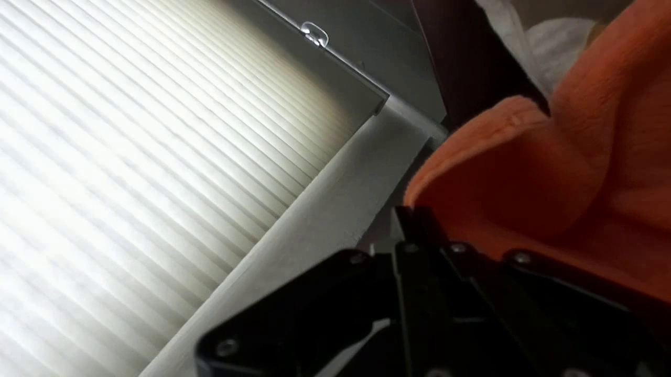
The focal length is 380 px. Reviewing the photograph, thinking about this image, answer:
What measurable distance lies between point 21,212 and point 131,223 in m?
0.09

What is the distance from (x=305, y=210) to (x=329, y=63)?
23.9 cm

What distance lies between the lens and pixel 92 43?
468 mm

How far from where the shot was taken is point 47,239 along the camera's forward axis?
0.35 meters

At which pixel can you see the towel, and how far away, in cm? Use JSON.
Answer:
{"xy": [587, 209], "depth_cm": 19.2}

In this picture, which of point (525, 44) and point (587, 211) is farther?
point (525, 44)

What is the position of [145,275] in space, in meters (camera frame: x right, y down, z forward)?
(-0.184, 0.082, 0.368)

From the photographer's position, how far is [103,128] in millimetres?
421

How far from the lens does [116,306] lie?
34.7 cm

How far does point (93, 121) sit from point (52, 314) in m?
0.20

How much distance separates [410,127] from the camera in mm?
623

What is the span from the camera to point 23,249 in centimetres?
34.0

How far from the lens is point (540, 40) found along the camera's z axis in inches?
9.54

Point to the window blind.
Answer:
[131, 184]

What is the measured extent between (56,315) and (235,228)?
0.566ft

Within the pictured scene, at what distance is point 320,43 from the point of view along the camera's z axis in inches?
23.24

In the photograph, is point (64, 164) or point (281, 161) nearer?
point (64, 164)

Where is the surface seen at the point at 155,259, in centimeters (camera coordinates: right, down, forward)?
(-17.9, 6.9, 37.8)

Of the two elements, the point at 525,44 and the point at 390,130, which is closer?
the point at 525,44
